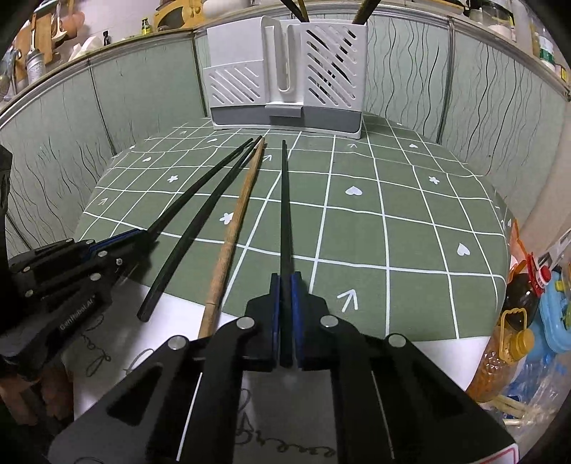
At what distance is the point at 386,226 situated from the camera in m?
0.156

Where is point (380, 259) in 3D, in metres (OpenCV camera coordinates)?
(0.065, 0.021, 0.136)

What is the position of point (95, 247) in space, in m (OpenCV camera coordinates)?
(-0.135, 0.014, 0.114)

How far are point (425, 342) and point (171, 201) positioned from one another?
23.4 centimetres

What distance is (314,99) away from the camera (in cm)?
25.5

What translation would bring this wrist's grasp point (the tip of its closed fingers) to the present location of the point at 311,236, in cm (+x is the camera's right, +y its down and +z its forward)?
(1.9, -3.1, 2.4)

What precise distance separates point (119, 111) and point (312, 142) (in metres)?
0.694

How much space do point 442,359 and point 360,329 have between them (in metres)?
0.056

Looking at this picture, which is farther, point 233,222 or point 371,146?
point 371,146

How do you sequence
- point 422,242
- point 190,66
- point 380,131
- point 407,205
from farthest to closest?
point 190,66, point 380,131, point 407,205, point 422,242

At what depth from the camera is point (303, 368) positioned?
0.222 feet

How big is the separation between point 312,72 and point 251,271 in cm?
25.1

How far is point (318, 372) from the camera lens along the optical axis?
91mm

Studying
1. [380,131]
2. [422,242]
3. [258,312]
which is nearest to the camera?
[258,312]

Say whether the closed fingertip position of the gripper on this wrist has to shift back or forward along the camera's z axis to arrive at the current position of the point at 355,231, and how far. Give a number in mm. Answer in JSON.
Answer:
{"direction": "forward", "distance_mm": 25}

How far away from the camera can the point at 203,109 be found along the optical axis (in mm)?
827

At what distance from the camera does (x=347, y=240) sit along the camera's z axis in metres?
0.149

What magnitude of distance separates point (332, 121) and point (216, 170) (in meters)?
0.169

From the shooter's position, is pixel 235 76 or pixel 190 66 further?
pixel 190 66

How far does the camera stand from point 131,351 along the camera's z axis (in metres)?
0.095

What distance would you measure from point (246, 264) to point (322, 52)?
26.0 centimetres

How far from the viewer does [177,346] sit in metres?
0.063

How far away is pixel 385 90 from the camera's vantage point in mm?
465

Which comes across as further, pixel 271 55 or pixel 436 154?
pixel 436 154

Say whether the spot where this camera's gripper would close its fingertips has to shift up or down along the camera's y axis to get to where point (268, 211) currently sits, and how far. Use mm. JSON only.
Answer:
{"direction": "up", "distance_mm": 50}

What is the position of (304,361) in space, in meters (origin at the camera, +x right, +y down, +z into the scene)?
(0.007, 0.046, 0.066)

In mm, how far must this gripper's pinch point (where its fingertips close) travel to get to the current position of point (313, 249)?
34
